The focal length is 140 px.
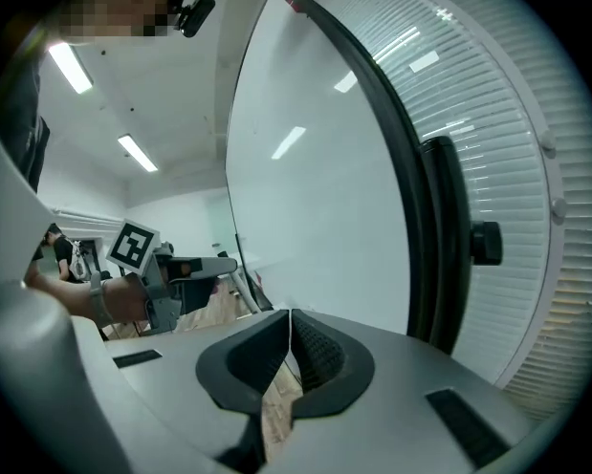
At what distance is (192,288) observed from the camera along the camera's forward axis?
208mm

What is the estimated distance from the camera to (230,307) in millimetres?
2126

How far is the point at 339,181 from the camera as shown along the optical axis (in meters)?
0.13

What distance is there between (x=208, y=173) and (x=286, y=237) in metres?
3.93

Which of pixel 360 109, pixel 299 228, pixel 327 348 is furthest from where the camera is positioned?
pixel 299 228

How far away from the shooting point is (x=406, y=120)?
0.06 meters

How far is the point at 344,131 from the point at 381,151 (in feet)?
0.14

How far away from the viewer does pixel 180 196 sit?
290.3 cm

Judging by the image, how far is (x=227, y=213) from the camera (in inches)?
131.25

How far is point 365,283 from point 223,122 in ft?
10.91

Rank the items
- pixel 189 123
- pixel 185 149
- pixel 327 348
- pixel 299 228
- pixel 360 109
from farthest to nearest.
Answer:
pixel 185 149
pixel 189 123
pixel 299 228
pixel 360 109
pixel 327 348

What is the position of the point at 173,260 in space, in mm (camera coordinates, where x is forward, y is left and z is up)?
(172, 179, -34)

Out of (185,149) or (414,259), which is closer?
(414,259)

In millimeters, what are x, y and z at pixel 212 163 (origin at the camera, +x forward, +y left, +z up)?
(3141, 2111, 1861)

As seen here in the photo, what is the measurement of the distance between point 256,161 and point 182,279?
30.5cm

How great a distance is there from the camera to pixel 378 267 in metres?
0.11

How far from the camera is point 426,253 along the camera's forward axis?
73mm

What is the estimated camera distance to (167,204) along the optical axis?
2.79 m

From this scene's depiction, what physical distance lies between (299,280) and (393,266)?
0.18 metres

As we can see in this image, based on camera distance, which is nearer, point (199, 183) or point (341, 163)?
point (341, 163)

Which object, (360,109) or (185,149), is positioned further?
(185,149)

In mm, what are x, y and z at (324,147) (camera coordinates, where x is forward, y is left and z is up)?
(132, -29, 91)

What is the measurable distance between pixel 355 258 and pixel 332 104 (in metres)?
0.15
